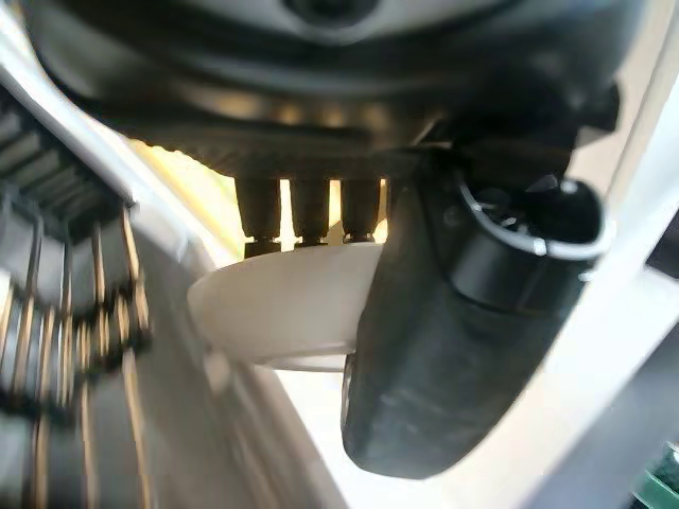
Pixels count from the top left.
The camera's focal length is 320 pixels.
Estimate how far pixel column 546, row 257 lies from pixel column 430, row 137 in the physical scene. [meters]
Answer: 0.03m
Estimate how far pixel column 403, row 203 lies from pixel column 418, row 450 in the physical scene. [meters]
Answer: 0.07m
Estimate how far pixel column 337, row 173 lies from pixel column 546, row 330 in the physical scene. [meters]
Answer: 0.05m
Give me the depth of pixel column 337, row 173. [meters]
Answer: 0.07m
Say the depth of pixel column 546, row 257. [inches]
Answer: 2in
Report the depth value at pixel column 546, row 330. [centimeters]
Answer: 6cm
